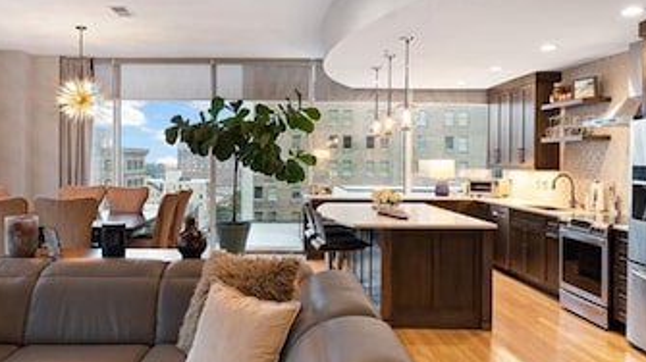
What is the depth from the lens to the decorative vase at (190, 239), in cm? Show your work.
Opposite edges: (190, 215), (190, 259)
Real span across the view ≈ 28.7 cm
Span in the image = 259 − 215 = 44 px
Focal length ≈ 560 px
Distance = focal length × real span ÷ span in the image = 560 × 28.7 ÷ 44 = 365.3 cm
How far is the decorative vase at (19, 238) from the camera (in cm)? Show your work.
Opposite edges: (21, 214), (21, 258)
Real span across the view ≈ 27.5 cm
Span in the image = 258 − 214 = 44 px
Distance = focal length × real span ÷ span in the image = 560 × 27.5 ÷ 44 = 350.0 cm
